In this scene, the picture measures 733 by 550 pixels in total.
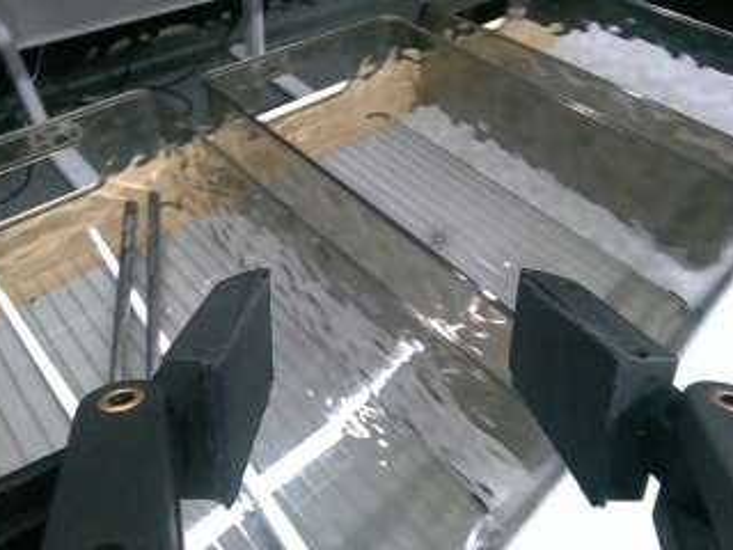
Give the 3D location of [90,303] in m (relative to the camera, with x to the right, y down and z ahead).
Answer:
(-0.144, 0.015, 0.252)

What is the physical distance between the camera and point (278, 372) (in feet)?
0.778

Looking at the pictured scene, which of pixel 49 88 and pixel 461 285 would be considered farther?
pixel 49 88

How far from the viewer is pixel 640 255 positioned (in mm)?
309

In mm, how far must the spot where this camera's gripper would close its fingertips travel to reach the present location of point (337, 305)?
106

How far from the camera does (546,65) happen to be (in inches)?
12.54

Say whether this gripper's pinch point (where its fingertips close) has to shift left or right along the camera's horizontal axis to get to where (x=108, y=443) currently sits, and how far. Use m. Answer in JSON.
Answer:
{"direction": "left", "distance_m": 0.036}

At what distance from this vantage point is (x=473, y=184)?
34.4 centimetres

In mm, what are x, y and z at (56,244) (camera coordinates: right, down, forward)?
(-170, -17, 265)

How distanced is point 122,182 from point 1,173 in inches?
2.37

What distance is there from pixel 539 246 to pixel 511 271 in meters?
0.030

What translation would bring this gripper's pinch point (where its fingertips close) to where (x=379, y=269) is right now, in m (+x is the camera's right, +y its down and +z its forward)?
(0.000, -0.010, 0.109)

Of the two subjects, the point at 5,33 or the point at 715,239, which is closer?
the point at 715,239

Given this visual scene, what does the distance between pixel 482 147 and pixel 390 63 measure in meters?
0.090

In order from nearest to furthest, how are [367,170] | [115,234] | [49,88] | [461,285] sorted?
[461,285]
[115,234]
[367,170]
[49,88]

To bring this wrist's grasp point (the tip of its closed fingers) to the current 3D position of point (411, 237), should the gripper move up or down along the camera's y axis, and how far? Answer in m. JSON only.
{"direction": "up", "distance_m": 0.023}

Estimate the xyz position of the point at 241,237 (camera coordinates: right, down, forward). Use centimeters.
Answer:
(-6.6, -2.0, 26.1)

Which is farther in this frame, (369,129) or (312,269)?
(369,129)

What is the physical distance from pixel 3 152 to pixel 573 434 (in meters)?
0.257

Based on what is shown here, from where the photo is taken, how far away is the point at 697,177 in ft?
0.837

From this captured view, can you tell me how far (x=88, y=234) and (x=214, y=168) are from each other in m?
0.090

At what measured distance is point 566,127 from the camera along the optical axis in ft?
0.967

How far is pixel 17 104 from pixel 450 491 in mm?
1760

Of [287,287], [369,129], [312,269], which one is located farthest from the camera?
[369,129]

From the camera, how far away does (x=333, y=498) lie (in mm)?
203

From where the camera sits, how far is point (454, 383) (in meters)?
0.179

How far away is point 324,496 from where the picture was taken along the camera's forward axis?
203 millimetres
